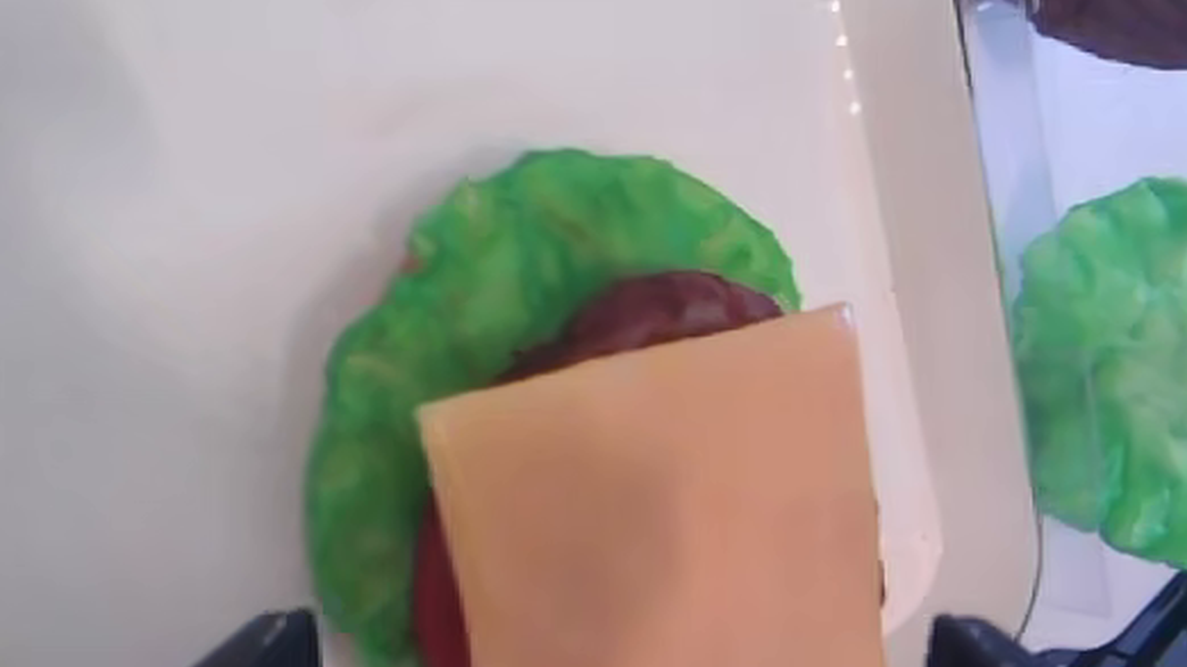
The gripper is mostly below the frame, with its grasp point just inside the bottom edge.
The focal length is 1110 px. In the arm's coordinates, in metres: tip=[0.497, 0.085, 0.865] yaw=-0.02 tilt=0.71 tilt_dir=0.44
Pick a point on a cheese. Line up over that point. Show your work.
Cheese: pixel (662, 508)
Going straight down, the gripper lands at: (461, 593)
Offset right in the image ≈ 0.033 m
Offset up in the image ≈ 0.009 m
Image right, in the arm's axes = (cos(yaw), sin(yaw)) = (cos(-0.02), sin(-0.02)) = (1.000, -0.020)
Image up, in the arm's axes = (-sin(yaw), cos(yaw)) = (0.020, 1.000)
Move = offset right · image right + offset up · image up = 0.033 · (1.000, -0.020) + 0.009 · (0.020, 1.000) = (0.033, 0.008) m
Goal = tip + move = (0.497, 0.085) + (0.033, 0.008) = (0.530, 0.093) m
Length of the move = √(0.033² + 0.008²) = 0.034 m
Lined up already (within 0.02 m)? 0.034 ≥ 0.02, so no
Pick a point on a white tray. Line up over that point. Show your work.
White tray: pixel (176, 121)
Going straight down, the gripper lands at: (461, 593)
Offset right in the image ≈ -0.019 m
Offset up in the image ≈ 0.067 m
Image right, in the arm's axes = (cos(yaw), sin(yaw)) = (cos(-0.02), sin(-0.02)) = (1.000, -0.020)
Image up, in the arm's axes = (-sin(yaw), cos(yaw)) = (0.020, 1.000)
Move = offset right · image right + offset up · image up = -0.019 · (1.000, -0.020) + 0.067 · (0.020, 1.000) = (-0.018, 0.067) m
Goal = tip + move = (0.497, 0.085) + (-0.018, 0.067) = (0.479, 0.152) m
Length of the move = √((-0.018)² + 0.067²) = 0.069 m
Lined up already (within 0.02 m)? 0.069 ≥ 0.02, so no
